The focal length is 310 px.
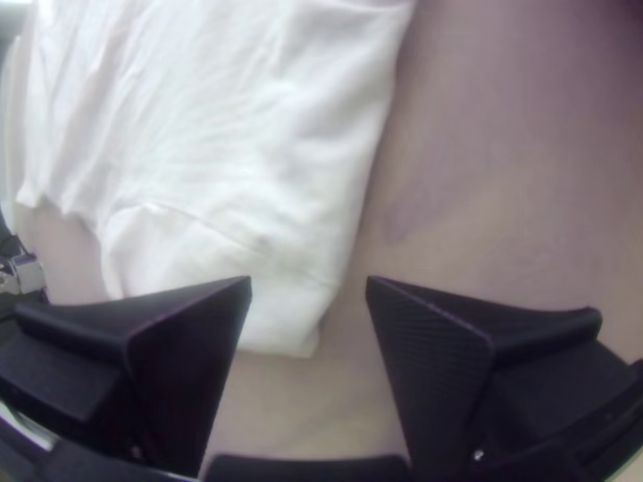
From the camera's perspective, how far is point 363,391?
151 mm

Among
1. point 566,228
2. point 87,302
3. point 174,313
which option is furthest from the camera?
point 87,302

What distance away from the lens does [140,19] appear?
0.144 meters

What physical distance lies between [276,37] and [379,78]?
0.177 feet

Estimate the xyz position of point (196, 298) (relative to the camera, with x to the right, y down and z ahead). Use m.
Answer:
(-0.030, 0.014, 0.068)

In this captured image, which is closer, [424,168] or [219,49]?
[424,168]

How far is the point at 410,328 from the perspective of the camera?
0.075 meters

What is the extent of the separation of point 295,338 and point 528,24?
0.177 metres

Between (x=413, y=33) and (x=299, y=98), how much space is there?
0.056m

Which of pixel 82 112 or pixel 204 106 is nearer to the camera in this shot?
pixel 204 106

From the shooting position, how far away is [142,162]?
0.176m

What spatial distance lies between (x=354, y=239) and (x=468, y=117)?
0.223 ft

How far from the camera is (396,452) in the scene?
0.512 ft

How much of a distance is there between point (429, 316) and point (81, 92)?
317 mm

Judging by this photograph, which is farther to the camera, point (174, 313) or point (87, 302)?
point (87, 302)

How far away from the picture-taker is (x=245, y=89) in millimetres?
130

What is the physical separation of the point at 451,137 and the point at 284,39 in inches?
3.33

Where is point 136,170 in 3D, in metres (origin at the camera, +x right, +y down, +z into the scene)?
(-0.128, -0.045, 0.181)

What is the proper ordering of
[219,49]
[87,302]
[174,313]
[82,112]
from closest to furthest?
[174,313], [219,49], [82,112], [87,302]

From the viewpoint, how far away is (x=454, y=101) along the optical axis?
9.7 centimetres

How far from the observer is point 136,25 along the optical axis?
0.145 meters

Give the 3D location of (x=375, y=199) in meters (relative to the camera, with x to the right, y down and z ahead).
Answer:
(0.022, -0.016, 0.121)

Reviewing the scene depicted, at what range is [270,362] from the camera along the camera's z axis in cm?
17.3
